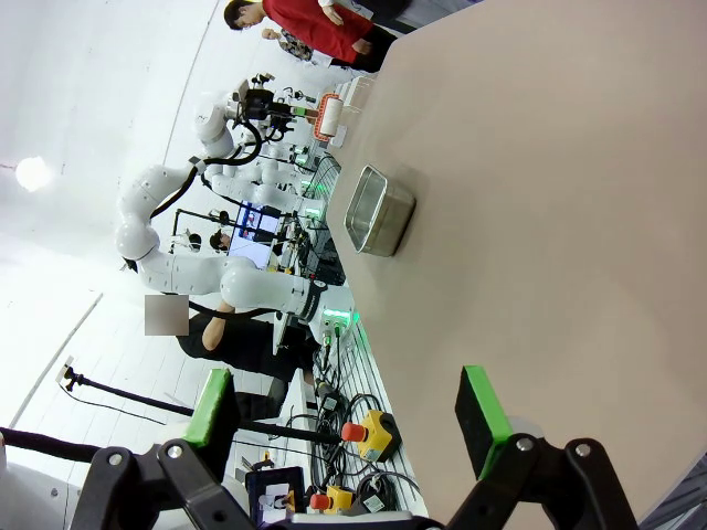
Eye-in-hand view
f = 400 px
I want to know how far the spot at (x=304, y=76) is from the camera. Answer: About 4.53 m.
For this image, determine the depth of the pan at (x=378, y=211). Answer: I'd estimate 0.58 m.
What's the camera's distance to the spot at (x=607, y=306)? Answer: Approximately 0.24 m.
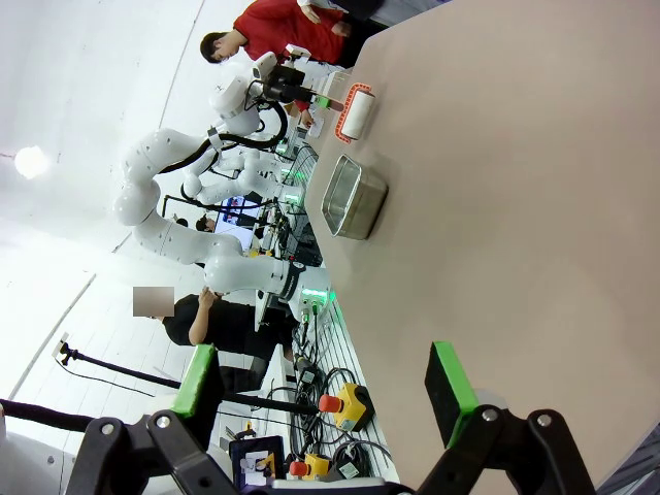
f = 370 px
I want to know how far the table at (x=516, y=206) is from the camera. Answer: About 0.31 m.
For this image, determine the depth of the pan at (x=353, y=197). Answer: I'd estimate 0.58 m.
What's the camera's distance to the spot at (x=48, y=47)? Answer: Approximately 3.31 m.
